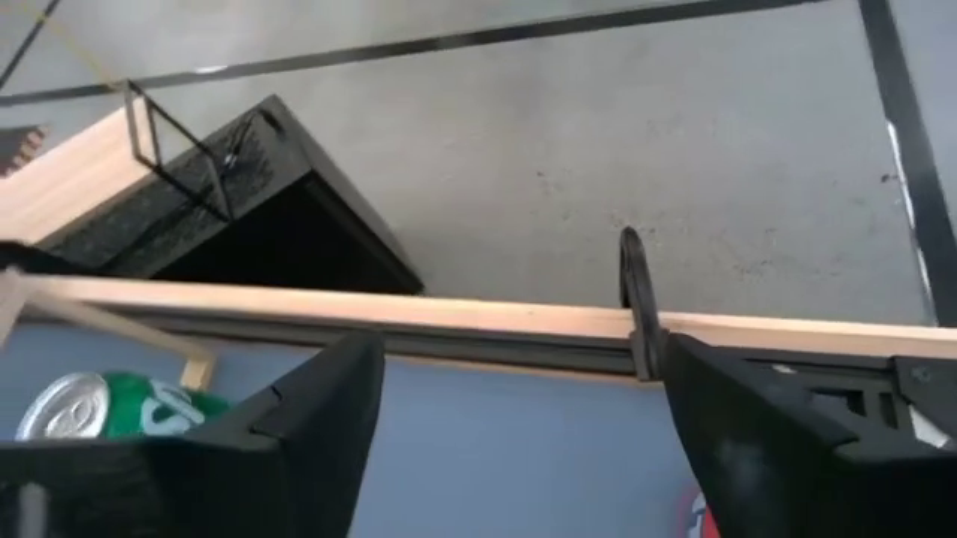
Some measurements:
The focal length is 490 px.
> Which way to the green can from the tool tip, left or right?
left
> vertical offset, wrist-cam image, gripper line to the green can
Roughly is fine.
down by 10 cm
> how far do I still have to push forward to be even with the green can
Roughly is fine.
11 cm
